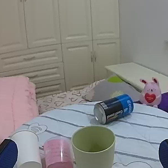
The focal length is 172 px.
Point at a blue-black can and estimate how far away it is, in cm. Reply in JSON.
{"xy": [114, 108], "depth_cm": 48.2}
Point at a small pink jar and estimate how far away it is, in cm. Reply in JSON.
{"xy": [58, 155], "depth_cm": 31.6}
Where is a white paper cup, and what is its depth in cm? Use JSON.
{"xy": [27, 153], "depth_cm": 31.9}
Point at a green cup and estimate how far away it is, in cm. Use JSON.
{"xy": [94, 154], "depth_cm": 26.2}
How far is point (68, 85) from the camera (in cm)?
215.6
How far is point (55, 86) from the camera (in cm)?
209.7
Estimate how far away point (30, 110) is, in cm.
102.4
